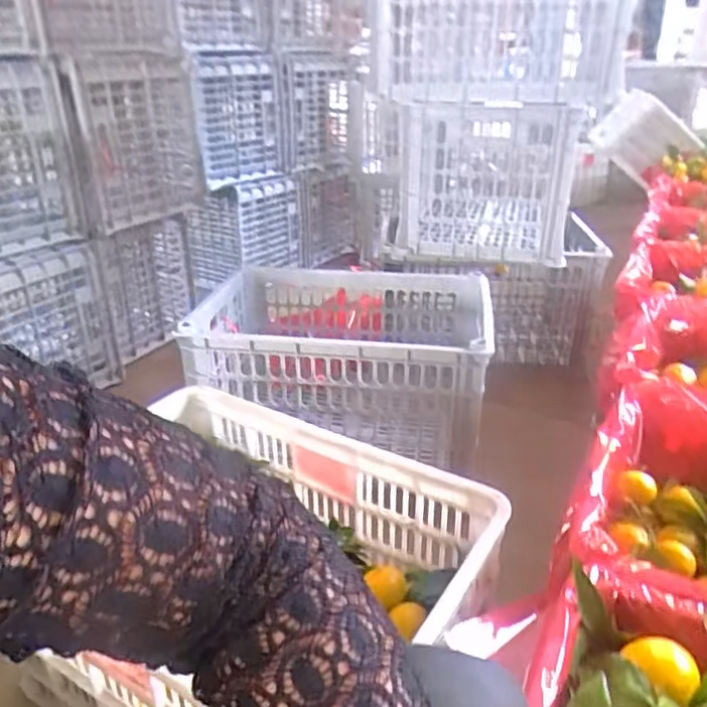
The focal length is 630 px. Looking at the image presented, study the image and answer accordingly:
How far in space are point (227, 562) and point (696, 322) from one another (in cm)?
111.0

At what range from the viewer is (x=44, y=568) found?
179 millimetres

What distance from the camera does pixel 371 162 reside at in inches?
94.60

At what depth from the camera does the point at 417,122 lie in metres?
1.32

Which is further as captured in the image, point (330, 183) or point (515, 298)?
point (330, 183)

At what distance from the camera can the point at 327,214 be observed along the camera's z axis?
8.183ft

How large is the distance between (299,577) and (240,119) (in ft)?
6.47

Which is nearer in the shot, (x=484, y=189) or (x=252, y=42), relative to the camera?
(x=484, y=189)

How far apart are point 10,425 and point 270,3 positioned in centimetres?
228.3

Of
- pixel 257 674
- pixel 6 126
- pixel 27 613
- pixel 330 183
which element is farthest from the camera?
pixel 330 183

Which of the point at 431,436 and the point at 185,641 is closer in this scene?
the point at 185,641

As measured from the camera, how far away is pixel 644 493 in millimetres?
711

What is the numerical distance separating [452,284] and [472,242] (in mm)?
178

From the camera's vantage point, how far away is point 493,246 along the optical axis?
139.0 cm

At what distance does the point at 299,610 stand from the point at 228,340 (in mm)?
816

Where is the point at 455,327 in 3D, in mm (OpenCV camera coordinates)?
(218, -55, 1342)

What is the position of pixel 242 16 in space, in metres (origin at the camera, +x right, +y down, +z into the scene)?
(-0.364, -1.102, 2.054)

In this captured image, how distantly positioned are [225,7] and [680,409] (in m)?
1.96

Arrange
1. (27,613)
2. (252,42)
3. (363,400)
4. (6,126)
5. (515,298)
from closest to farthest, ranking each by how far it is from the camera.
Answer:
(27,613), (363,400), (6,126), (515,298), (252,42)

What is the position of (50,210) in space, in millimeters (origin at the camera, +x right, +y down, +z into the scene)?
(-652, -307, 1350)

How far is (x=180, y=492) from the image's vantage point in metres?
0.22

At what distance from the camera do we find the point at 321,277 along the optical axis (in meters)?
1.26

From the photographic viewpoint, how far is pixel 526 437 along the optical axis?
1.29m
